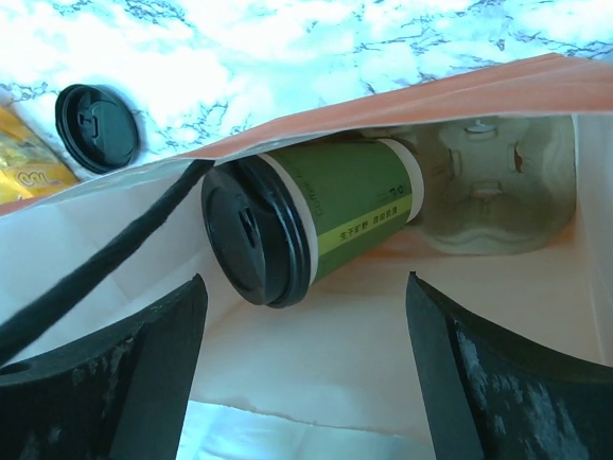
What's nearer the camera in this picture, the spot at pixel (7, 183) or the spot at pixel (292, 429)?
The spot at pixel (292, 429)
Which one is more distant from the lens: the spot at pixel (63, 365) or the spot at pixel (509, 246)?
The spot at pixel (509, 246)
The spot at pixel (444, 268) is how far from the camera? A rough figure will do.
About 0.26 m
Tell me if the spot at pixel (145, 370) is nearer to the camera than 0.06 m. Return a boolean.
False
How much distance separates the camera from the spot at pixel (68, 406)? A rough figure will do.
About 0.07 m
The spot at pixel (509, 246) and the spot at pixel (68, 406): distance? A rough figure will do.
About 0.26 m
From the spot at pixel (7, 183), how far is the spot at pixel (63, 365)? A rough figure will do.
About 0.44 m
